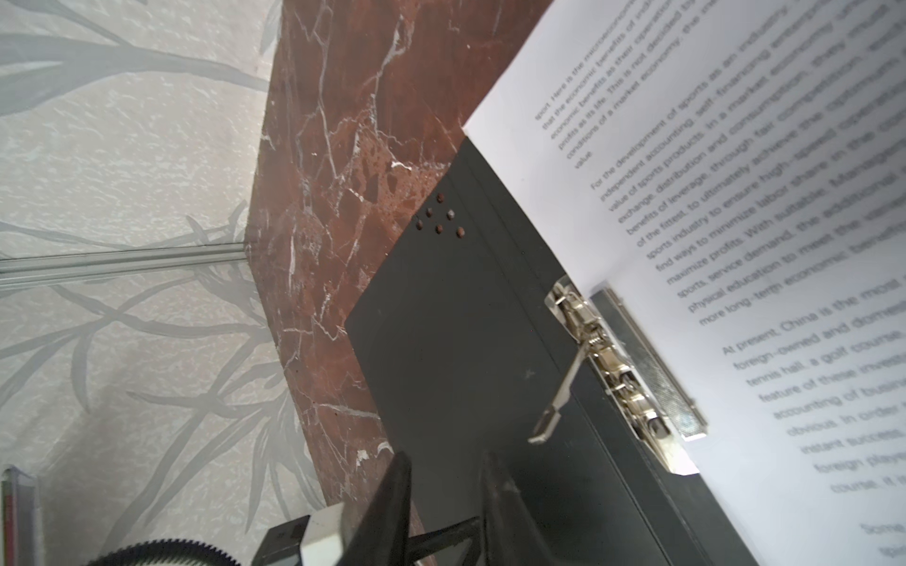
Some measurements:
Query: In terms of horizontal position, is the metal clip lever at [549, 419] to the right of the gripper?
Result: yes
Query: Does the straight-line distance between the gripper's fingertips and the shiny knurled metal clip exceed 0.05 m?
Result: yes
